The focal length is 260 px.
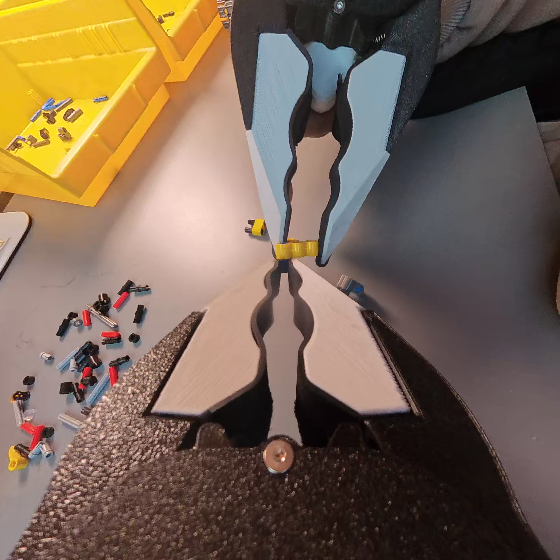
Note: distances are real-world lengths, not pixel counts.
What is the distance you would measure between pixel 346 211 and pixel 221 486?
0.123 metres

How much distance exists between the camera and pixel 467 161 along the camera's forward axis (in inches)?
8.05

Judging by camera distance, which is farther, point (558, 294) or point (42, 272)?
point (42, 272)

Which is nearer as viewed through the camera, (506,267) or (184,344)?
(184,344)

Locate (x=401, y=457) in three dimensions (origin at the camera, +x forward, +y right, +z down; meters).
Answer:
(0.054, 0.026, 0.038)

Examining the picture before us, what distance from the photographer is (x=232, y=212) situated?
0.250 metres

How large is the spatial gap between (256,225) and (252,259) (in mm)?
30

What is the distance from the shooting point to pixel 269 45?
0.125 meters

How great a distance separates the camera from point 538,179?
18.3 centimetres

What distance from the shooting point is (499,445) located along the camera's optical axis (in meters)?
0.129

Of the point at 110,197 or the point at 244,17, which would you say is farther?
the point at 110,197

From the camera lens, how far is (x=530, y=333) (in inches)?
5.75

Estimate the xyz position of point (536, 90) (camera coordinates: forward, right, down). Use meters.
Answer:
(0.220, 0.213, -0.157)

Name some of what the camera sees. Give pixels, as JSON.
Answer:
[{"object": "blue pin", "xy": [283, 268]}]

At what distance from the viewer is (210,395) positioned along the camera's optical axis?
67 mm

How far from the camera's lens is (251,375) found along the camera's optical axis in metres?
0.072

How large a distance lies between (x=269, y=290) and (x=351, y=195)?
0.215 feet

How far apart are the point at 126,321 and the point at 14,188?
0.276m
